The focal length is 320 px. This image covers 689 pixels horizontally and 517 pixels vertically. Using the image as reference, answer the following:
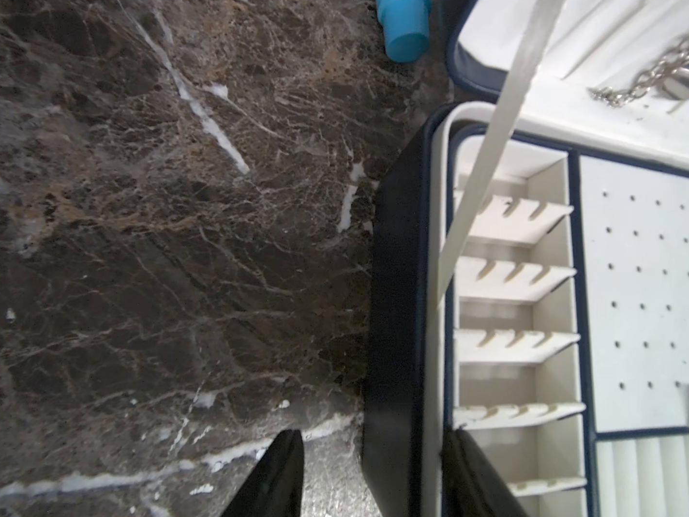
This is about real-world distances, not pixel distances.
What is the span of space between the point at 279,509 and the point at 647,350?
0.470 ft

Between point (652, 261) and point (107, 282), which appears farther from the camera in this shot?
point (107, 282)

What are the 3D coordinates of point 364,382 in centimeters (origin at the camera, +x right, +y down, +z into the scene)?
(1.0, 5.9, 16.5)

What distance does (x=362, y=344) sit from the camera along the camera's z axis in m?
0.168

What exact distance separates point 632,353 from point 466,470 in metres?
0.096

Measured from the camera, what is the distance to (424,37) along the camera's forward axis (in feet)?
0.578

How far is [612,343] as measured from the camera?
11.6 cm

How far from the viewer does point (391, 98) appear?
19.1 cm

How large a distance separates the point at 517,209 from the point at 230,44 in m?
0.163

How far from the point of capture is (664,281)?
126 mm

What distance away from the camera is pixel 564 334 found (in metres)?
0.112

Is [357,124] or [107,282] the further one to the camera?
[357,124]

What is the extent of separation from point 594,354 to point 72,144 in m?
0.232

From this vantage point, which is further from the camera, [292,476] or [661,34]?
[661,34]

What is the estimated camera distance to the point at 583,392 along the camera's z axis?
0.362 ft

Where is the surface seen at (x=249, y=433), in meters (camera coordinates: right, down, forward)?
(-0.042, 0.075, 0.152)

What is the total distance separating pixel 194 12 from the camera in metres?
0.175
